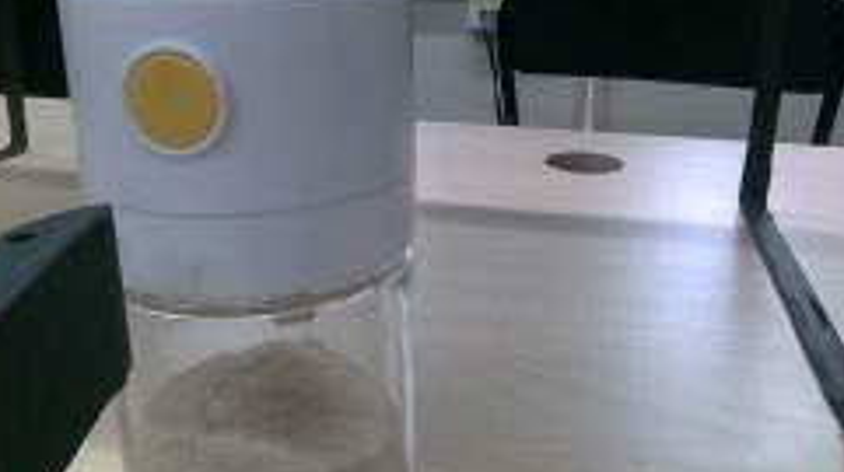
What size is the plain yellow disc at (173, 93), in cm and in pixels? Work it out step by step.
Real size ≈ 1.5 cm
Endpoints: (173, 54), (173, 148)
Apparent size = 148 − 54 = 94 px
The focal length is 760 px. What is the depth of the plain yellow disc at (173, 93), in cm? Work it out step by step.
Depth = focal length × real size ÷ apparent size = 760 × 1.5 ÷ 94 = 12.1 cm
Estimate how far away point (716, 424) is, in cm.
24.0
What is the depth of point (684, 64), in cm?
99.4
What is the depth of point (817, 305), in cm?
31.2
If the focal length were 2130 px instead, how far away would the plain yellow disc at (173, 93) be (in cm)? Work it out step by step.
Depth = focal length × real size ÷ apparent size = 2130 × 1.5 ÷ 94 = 34.0 cm
